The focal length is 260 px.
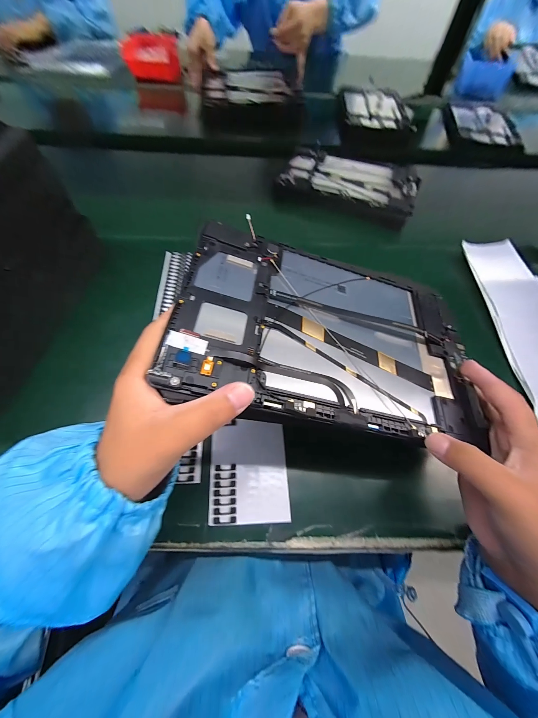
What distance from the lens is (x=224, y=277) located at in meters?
0.19

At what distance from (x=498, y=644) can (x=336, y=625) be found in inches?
4.27

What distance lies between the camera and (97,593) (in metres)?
0.14

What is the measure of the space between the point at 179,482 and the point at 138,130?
107.5 cm

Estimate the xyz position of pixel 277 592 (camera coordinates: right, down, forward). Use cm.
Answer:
(0.8, 21.0, 23.4)

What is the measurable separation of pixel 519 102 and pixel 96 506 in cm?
144.2

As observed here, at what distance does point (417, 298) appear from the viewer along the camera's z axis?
0.25 metres

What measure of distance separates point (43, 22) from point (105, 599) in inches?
58.65

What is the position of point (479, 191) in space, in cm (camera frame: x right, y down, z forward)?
(42.9, -34.2, 53.1)

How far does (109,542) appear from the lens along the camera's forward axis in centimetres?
13.1

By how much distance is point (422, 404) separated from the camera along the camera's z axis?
0.635 ft

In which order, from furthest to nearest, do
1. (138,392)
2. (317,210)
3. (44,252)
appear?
(317,210)
(44,252)
(138,392)

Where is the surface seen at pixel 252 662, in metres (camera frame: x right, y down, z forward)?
(-0.012, 0.212, 0.181)

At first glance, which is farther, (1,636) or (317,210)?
(317,210)

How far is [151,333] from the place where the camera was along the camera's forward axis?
0.16 metres

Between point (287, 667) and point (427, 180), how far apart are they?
0.86 meters

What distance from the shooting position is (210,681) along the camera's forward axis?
16.3 cm

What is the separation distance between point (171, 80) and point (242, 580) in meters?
1.11

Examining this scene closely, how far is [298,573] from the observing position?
261 millimetres

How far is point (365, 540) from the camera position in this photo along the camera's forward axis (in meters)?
0.22

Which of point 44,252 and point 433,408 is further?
point 44,252

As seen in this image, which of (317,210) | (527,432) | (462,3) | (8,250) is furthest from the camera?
(462,3)
